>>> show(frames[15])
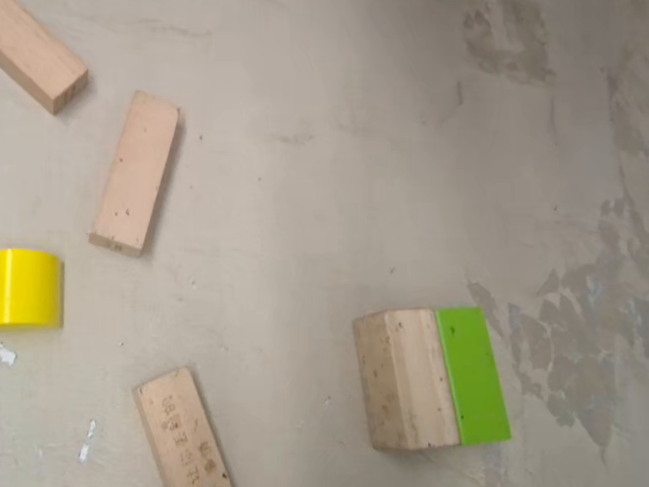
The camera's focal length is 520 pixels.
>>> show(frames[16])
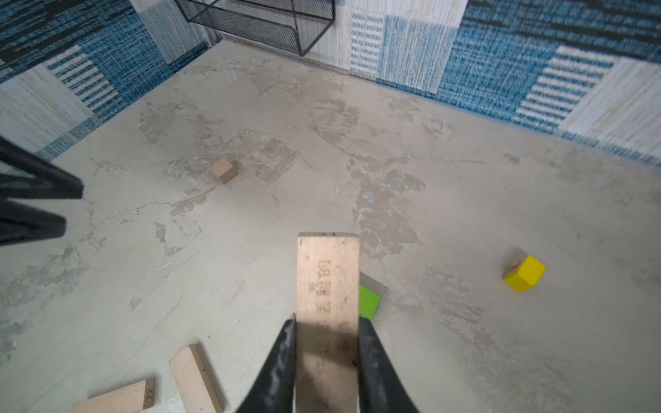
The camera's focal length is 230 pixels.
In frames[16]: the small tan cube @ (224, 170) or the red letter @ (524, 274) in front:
The red letter.
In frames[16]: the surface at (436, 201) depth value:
343 mm.
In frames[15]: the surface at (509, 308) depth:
342 mm.
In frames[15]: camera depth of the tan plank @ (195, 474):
211 mm.
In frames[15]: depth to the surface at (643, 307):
400 mm.
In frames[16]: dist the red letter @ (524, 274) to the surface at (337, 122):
348 mm.
